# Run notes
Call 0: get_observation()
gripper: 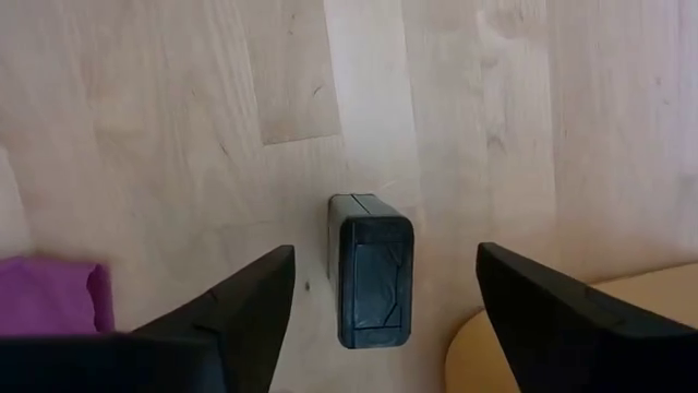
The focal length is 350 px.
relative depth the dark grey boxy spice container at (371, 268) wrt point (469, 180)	-92 mm
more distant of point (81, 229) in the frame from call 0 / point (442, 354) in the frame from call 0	Point (442, 354) in the frame from call 0
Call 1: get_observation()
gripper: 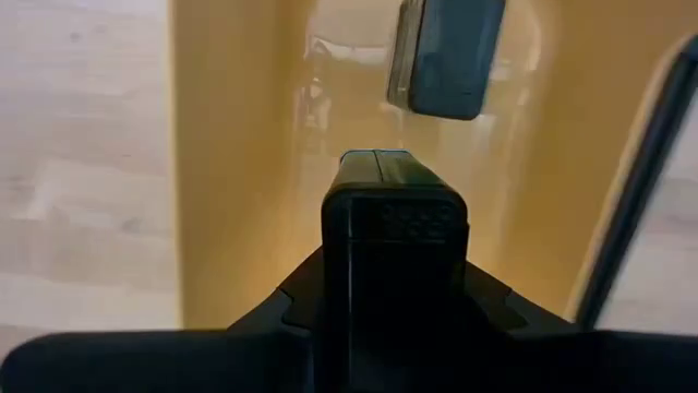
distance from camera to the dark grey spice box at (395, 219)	72 mm
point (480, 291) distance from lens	74 mm
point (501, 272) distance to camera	242 mm
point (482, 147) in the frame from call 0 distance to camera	225 mm
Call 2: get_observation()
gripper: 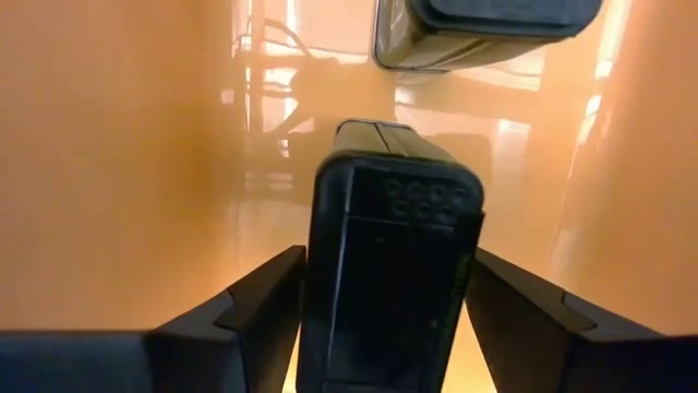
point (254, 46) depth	126 mm
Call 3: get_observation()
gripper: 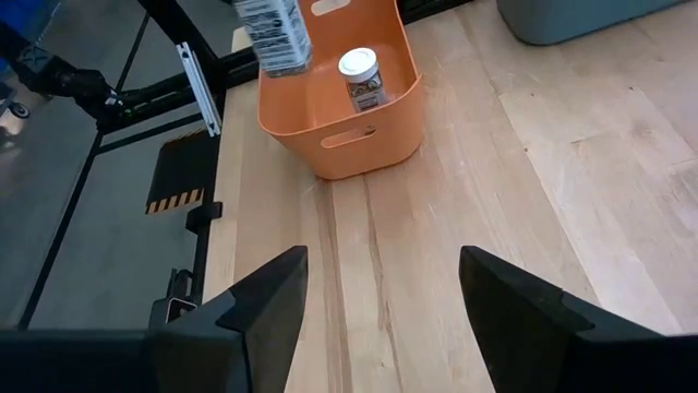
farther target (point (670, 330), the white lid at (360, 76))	The white lid at (360, 76)
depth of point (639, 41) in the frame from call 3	425 mm
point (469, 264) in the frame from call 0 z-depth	234 mm
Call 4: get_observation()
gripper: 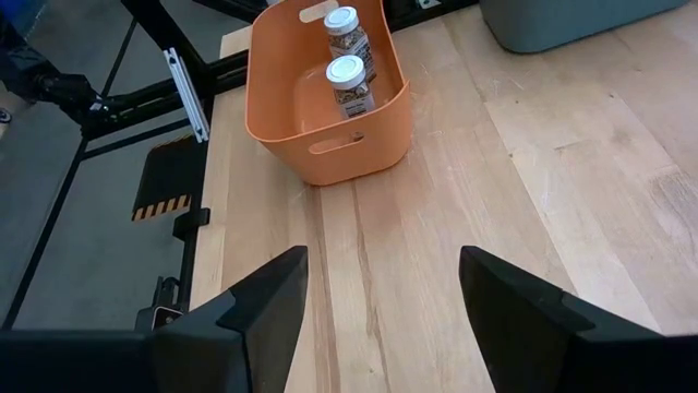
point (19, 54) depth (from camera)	565 mm
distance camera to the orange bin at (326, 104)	540 mm
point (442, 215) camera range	397 mm
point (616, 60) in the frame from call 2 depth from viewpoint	129 mm
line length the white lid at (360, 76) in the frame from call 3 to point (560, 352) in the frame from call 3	372 mm
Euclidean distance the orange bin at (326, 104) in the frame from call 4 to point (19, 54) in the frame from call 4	503 mm
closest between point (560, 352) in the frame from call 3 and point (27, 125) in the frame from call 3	Point (560, 352) in the frame from call 3
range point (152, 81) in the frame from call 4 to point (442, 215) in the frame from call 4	2707 mm
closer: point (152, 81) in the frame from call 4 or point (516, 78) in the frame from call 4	Point (516, 78) in the frame from call 4
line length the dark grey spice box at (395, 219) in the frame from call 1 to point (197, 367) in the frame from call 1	45 mm
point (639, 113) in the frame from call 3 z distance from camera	381 mm
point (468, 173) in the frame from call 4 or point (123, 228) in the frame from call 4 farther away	Point (123, 228) in the frame from call 4
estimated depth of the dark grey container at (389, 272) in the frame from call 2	80 mm
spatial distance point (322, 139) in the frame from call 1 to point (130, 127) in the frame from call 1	123 mm
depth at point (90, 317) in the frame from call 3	1623 mm
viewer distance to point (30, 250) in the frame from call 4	1941 mm
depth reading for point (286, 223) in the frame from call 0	216 mm
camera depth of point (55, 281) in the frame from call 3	1817 mm
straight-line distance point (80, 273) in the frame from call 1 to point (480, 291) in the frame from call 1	296 mm
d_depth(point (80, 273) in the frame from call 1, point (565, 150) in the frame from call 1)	67 mm
